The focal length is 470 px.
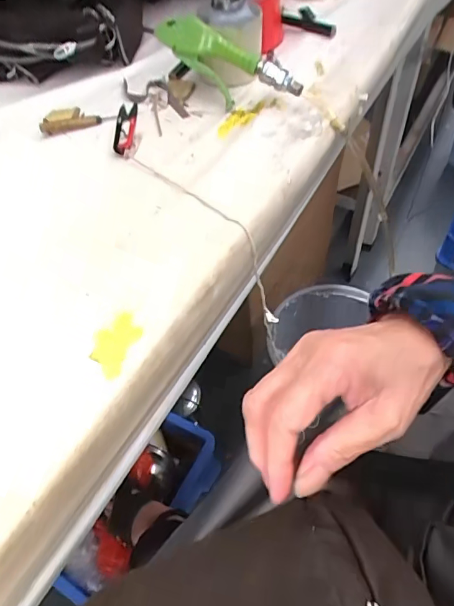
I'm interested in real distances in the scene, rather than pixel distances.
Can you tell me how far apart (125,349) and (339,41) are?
0.473m

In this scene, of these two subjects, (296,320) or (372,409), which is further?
(296,320)

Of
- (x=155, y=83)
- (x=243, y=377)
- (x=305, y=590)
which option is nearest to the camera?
(x=305, y=590)

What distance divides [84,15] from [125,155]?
0.654 feet

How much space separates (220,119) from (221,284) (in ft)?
0.644

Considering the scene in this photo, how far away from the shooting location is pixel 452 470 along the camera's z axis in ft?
1.239

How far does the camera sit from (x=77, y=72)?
1.955 feet

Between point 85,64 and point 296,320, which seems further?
point 296,320

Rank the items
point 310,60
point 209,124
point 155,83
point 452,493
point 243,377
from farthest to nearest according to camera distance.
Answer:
point 243,377
point 310,60
point 155,83
point 209,124
point 452,493

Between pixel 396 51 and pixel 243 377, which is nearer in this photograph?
pixel 396 51

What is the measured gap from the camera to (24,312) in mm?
498

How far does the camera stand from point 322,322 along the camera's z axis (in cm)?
89.7

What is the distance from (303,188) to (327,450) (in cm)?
35.5

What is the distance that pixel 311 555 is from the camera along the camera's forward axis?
0.236 m

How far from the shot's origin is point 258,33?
501 mm

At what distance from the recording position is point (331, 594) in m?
0.220

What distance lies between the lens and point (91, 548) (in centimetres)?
77.8

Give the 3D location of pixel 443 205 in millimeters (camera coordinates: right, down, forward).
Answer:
(589, -267, 1271)

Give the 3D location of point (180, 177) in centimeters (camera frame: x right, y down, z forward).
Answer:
(-4.7, -12.6, 46.5)

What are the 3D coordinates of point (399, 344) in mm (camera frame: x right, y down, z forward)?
(87, 21, 234)

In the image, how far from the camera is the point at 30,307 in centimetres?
49.6

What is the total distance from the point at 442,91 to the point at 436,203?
1.202 ft

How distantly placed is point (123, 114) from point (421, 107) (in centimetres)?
112.3
